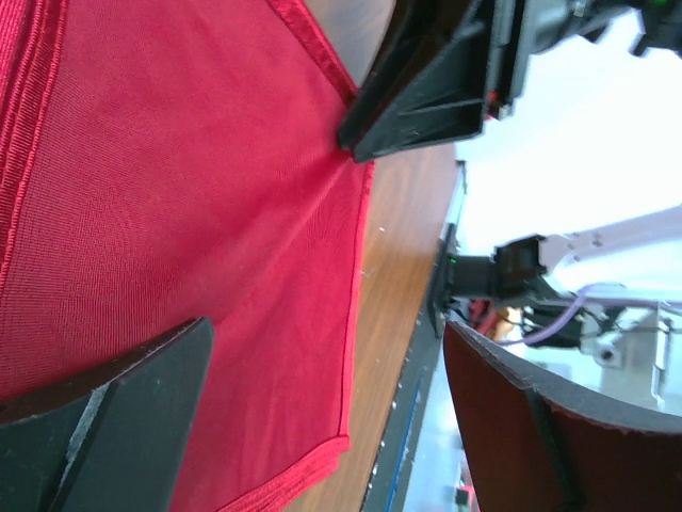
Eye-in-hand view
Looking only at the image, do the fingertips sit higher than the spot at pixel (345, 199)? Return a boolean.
False
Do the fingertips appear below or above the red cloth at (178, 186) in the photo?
Below
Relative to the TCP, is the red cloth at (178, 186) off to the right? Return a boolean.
False
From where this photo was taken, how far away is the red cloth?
0.14 meters
